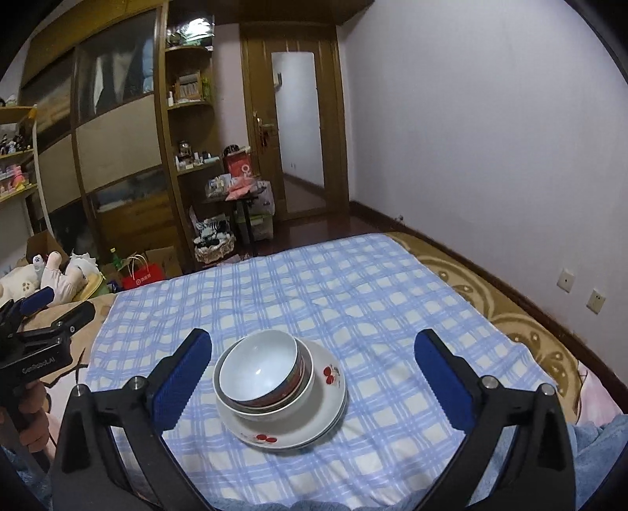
In this photo, of the wooden wardrobe located at (118, 157) and the white bowl located at (258, 367), the one closer to the camera is the white bowl.
The red bag located at (143, 275) sits deeper in the scene than the blue checked cloth located at (353, 298), by 21 inches.
Of the two, the spot at pixel (481, 94) and the door located at (298, 133), the farther is the door located at (298, 133).
The distance between the lens and the spot at pixel (171, 273) is 49 inches.
Seen from the camera, the spot at pixel (246, 139) lies at a depth of 71 inches.
The camera is separated from the spot at pixel (374, 314) by 18 inches.
The spot at pixel (415, 68) has a depth from the camera of 43 inches.
The depth of the spot at pixel (238, 364) is 12 inches.
